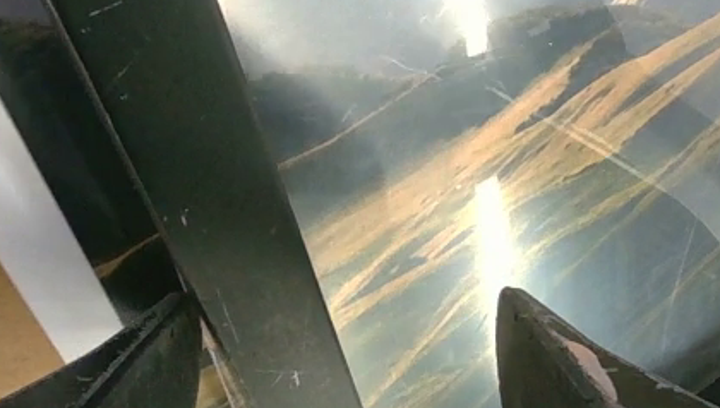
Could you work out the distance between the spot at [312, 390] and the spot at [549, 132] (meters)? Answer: 0.082 m
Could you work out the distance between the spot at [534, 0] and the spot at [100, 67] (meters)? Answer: 0.091 m
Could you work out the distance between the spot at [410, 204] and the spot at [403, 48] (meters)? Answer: 0.037 m
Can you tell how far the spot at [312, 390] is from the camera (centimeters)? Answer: 15.8 cm
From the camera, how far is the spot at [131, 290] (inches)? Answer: 5.8 in
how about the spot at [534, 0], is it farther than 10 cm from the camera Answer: yes
